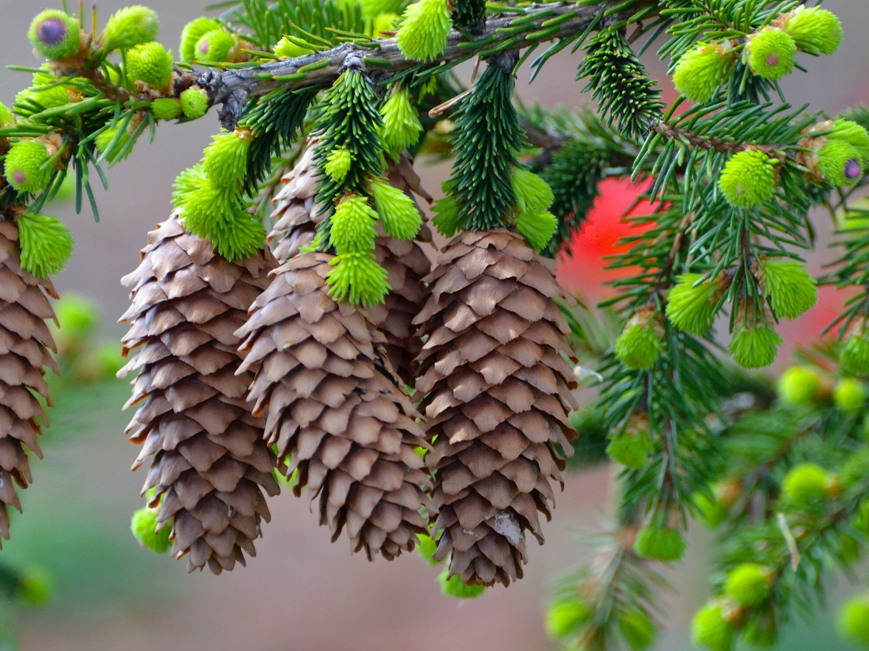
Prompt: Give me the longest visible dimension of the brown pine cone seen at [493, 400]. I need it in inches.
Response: 3.9 inches

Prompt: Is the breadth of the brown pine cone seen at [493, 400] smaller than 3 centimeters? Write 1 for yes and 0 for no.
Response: 0

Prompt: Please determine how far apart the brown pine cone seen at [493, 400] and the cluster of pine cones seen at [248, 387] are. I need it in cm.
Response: 7.0 centimeters

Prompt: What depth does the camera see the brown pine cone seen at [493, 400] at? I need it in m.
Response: 0.332 meters

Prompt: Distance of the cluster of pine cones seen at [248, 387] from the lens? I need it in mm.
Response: 345 millimeters

